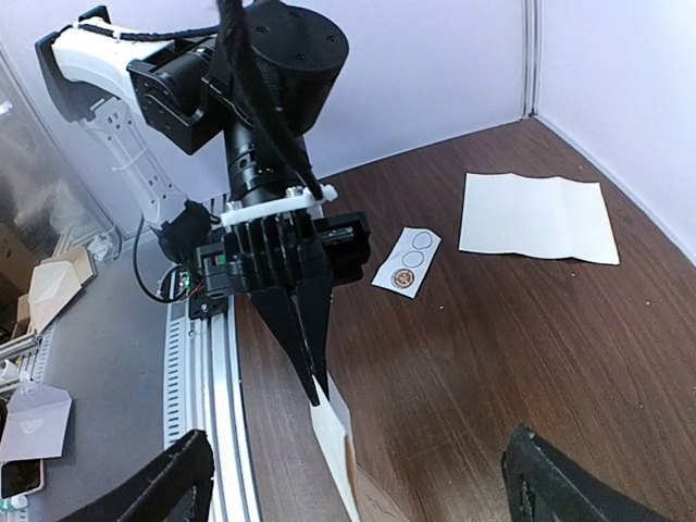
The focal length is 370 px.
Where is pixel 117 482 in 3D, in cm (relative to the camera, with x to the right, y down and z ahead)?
(-33.3, 31.6, 38.1)

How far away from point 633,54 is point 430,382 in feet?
1.98

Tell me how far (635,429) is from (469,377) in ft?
0.73

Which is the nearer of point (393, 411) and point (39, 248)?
point (393, 411)

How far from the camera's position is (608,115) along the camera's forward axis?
1.764ft

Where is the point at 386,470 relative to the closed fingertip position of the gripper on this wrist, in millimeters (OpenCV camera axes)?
(35, 177, 266)

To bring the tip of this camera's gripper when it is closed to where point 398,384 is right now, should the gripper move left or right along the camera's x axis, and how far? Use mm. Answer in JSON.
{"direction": "right", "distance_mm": 52}

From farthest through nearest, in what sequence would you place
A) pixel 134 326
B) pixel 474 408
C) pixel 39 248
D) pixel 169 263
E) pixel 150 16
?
pixel 39 248 → pixel 169 263 → pixel 134 326 → pixel 150 16 → pixel 474 408

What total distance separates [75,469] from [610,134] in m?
1.09

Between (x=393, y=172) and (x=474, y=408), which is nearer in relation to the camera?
(x=474, y=408)

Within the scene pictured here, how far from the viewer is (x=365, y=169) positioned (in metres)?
0.71

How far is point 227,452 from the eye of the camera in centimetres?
39.9

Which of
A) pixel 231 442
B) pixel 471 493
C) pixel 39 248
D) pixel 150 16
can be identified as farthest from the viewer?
pixel 39 248

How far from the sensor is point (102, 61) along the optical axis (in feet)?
0.76

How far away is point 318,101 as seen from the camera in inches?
7.31

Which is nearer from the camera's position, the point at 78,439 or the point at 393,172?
the point at 78,439

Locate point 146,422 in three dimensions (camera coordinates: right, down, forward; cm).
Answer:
(-29.9, 23.7, 44.0)

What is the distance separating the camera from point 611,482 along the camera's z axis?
28.1 cm

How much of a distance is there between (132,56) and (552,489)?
0.34 meters

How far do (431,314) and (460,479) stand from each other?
214 millimetres

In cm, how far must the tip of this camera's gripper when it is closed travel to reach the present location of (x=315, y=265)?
11.4

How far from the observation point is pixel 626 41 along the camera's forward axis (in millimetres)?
419

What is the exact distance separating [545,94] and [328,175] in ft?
1.73

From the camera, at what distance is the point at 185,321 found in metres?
0.55

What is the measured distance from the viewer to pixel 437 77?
687mm

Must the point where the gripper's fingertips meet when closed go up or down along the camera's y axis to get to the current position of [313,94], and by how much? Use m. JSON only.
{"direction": "up", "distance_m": 0.138}

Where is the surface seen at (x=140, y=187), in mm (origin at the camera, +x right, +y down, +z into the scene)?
(-284, -95, 433)
